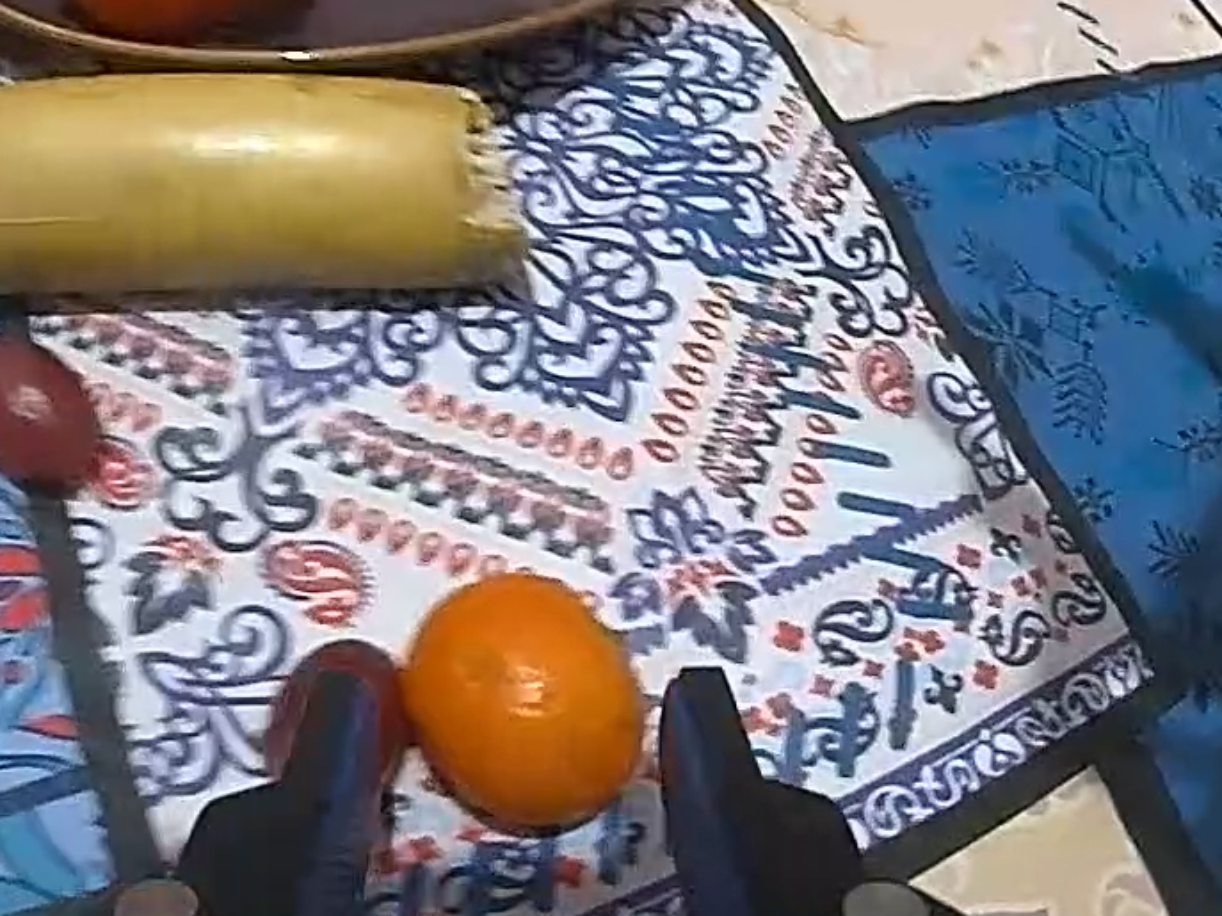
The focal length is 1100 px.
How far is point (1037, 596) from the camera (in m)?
0.175
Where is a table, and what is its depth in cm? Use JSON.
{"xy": [879, 417], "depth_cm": 18.8}
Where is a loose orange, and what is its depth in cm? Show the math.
Pixel: (518, 696)
Edge pixels: (465, 585), (584, 822)
Span in the image = √((584 − 465)² + (822 − 585)²) = 265 px
Actual span ≈ 3.4 cm
Distance from the camera = focal length × actual span / span in the image = 1100 × 3.4 / 265 = 14.1 cm
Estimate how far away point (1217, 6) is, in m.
0.284
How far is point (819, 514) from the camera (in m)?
0.176
